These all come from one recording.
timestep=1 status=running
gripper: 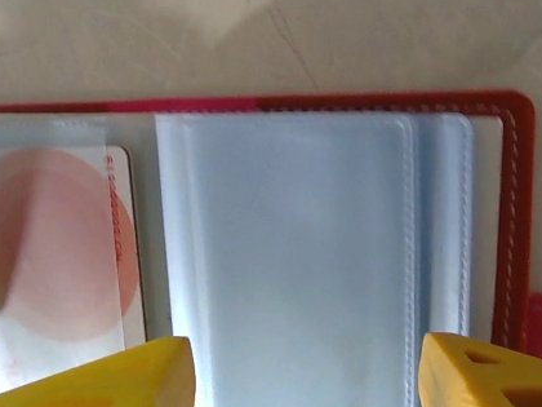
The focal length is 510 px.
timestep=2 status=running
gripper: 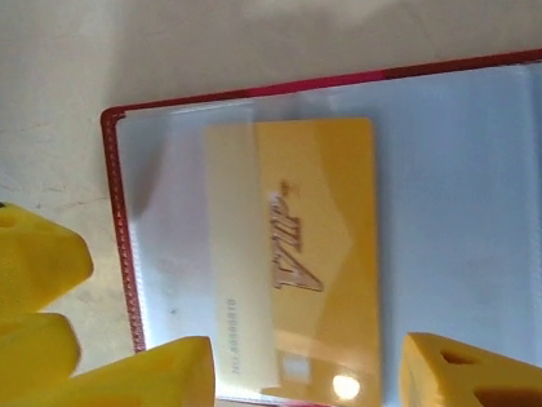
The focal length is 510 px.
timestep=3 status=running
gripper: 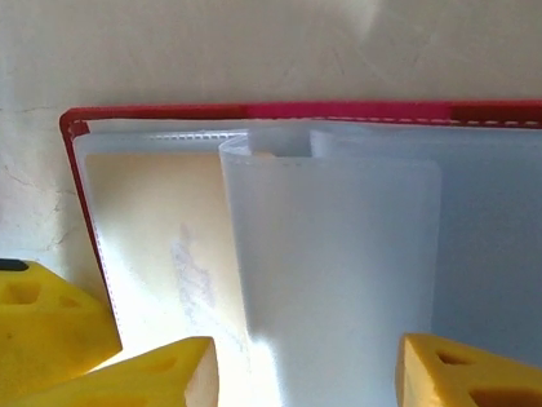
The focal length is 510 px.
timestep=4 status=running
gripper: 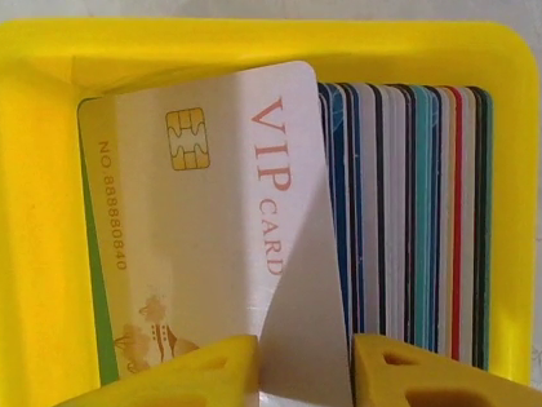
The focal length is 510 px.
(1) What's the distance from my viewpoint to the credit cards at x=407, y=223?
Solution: 9.3 cm
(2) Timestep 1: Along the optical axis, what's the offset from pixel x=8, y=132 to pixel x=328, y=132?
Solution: -3.3 cm
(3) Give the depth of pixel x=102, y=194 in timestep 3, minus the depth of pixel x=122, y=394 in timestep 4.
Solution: 5.5 cm
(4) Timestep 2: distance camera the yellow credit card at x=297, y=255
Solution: 15.1 cm
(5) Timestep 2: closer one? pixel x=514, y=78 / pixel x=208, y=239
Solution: pixel x=514, y=78
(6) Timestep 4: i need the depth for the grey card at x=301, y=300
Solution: 8.8 cm
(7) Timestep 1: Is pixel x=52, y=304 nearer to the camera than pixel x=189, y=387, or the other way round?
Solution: pixel x=189, y=387
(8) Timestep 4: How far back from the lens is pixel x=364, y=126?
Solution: 8.7 cm
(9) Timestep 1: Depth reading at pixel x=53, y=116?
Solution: 13.7 cm
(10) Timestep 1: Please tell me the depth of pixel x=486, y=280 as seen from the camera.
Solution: 10.0 cm
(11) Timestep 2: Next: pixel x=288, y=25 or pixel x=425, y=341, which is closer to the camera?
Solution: pixel x=425, y=341
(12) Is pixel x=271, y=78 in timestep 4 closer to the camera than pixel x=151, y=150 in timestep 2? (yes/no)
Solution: yes
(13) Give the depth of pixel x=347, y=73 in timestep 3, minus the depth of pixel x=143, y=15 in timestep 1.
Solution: -3.0 cm
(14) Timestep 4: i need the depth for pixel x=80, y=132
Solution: 10.2 cm
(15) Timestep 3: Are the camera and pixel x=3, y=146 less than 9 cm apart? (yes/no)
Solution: no
